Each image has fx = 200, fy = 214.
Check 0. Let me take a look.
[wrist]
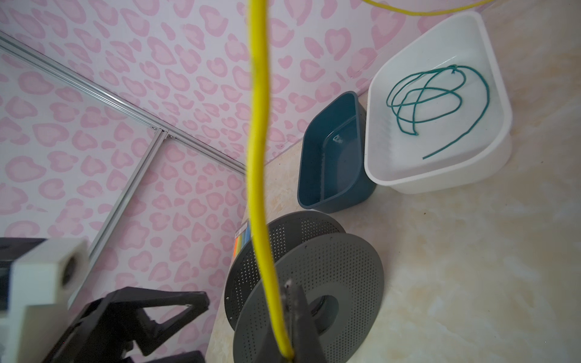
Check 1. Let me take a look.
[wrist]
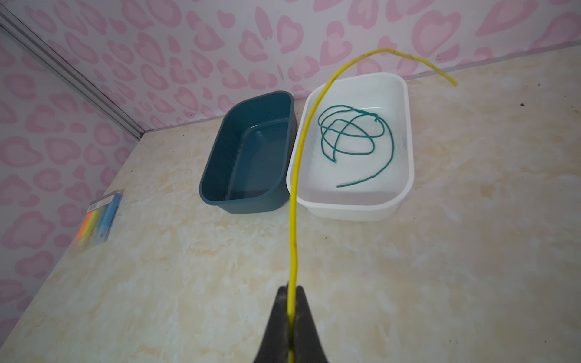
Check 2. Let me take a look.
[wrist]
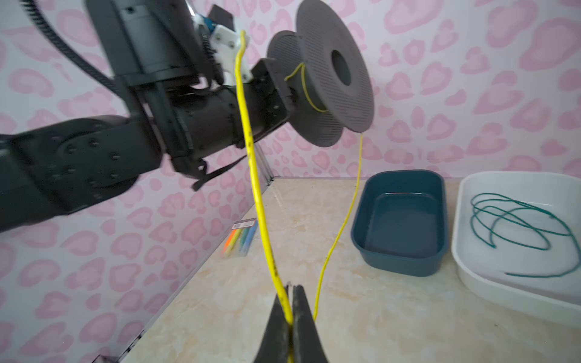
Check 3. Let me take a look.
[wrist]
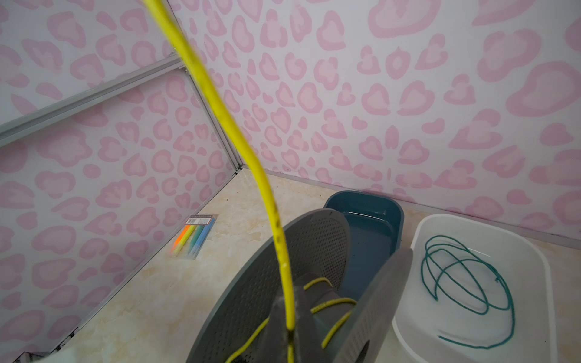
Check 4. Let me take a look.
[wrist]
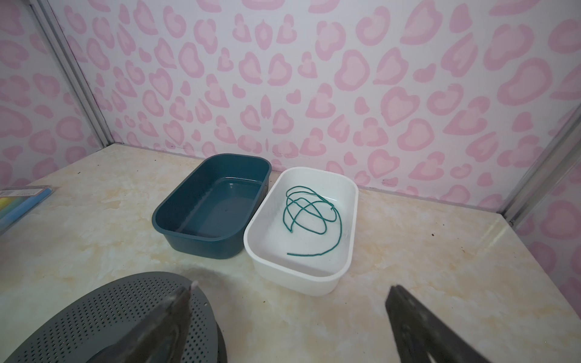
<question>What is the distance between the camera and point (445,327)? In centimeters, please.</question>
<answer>6.9cm.</answer>
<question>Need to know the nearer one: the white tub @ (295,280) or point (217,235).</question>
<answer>The white tub @ (295,280).</answer>
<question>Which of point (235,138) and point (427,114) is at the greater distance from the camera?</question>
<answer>Point (235,138).</answer>
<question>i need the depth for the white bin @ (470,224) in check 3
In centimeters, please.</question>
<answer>36.5cm.</answer>
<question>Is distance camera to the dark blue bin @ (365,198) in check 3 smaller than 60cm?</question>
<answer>Yep.</answer>
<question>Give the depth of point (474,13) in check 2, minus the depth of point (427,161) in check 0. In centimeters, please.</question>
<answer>5.8cm.</answer>
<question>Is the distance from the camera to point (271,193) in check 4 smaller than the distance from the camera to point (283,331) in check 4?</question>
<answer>Nope.</answer>
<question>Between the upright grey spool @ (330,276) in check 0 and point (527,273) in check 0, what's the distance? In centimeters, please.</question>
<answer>18.5cm.</answer>
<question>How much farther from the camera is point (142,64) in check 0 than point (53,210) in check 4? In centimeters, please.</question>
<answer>16.4cm.</answer>
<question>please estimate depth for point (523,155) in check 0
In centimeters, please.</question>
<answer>22.7cm.</answer>
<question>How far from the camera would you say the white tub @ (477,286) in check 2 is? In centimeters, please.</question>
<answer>29.9cm.</answer>
